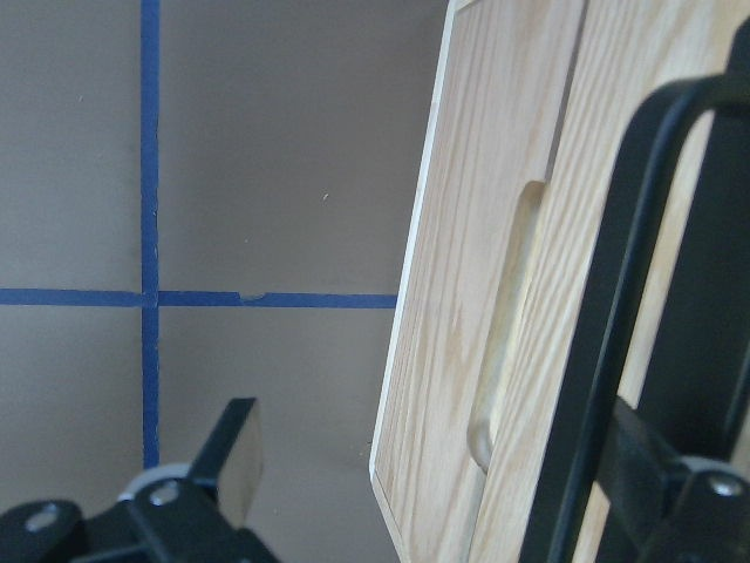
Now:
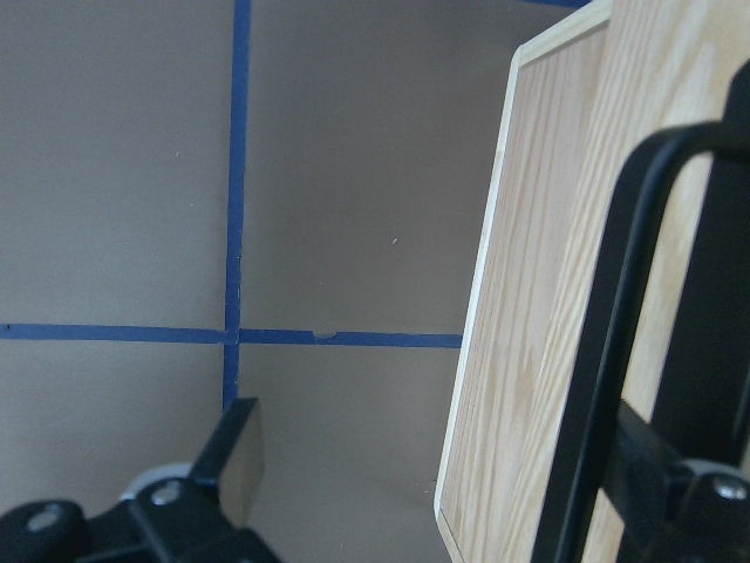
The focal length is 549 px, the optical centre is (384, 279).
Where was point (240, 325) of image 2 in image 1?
[159, 287]
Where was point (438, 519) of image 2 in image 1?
[373, 481]
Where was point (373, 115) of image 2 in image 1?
[299, 59]
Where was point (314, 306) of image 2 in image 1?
[240, 266]
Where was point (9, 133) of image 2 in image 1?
out of view
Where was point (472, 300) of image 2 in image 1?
[407, 259]
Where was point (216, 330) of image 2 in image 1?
[132, 292]
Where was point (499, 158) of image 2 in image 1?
[434, 110]
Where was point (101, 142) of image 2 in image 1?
out of view
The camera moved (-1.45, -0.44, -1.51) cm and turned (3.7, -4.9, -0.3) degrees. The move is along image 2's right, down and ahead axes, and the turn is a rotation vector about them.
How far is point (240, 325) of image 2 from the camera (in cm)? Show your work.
Match in image 1: (159, 287)
Lens distortion: small
Corrected for the turn = (159, 287) rotated by (-3.7, 4.9, 0.3) degrees = (211, 321)
Parallax in x = 211 - 240 = -29 px
Pixels from centre = 211 - 384 = -173 px
Depth = (focal length × move right - pixels from centre × move ahead) / parallax = (549 × (-1.45) - (-173) × (-1.51)) / (-29) = (-796.05 - 261.23) / (-29) = -1057.28 / (-29) = 36.5 cm
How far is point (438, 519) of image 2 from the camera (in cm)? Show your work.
Match in image 1: (373, 481)
Lens distortion: small
Corrected for the turn = (373, 481) rotated by (-3.7, 4.9, 0.3) degrees = (419, 523)
Parallax in x = 419 - 438 = -19 px
Pixels from centre = 419 - 384 = 35 px
Depth = (focal length × move right - pixels from centre × move ahead) / parallax = (549 × (-1.45) - 35 × (-1.51)) / (-19) = (-796.05 - (-52.85)) / (-19) = -743.2 / (-19) = 39.1 cm
